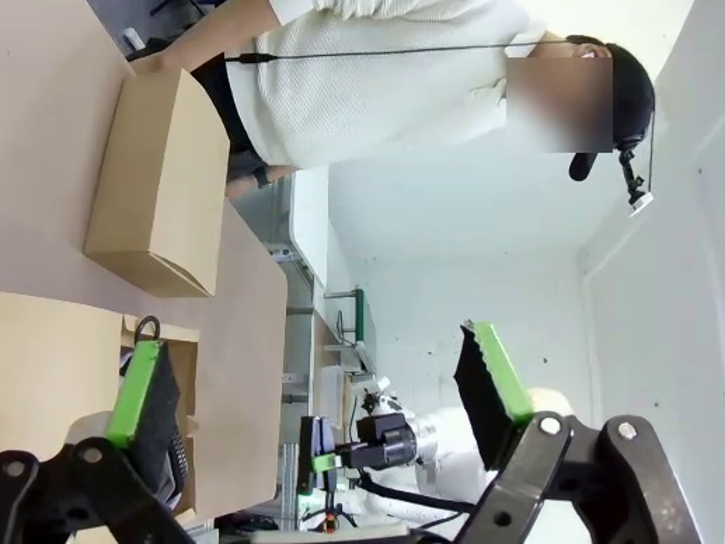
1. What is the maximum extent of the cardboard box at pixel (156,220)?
around 27.6 cm
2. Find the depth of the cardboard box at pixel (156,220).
around 52.4 cm
